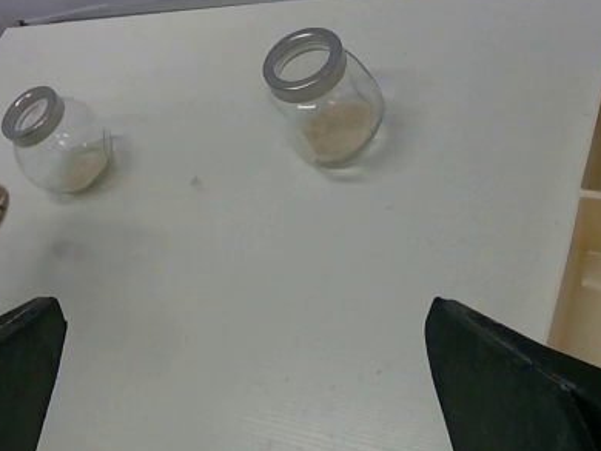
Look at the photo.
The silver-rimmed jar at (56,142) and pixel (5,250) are 15.3 cm apart.
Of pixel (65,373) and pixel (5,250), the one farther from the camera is pixel (5,250).
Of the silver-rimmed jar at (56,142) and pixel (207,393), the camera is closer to pixel (207,393).
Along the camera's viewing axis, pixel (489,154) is 51.4 cm out.
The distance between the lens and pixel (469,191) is 50.3 cm.
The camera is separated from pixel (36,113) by 59.8 cm.
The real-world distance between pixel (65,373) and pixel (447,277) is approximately 34.6 cm.
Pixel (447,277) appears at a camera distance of 47.1 cm.
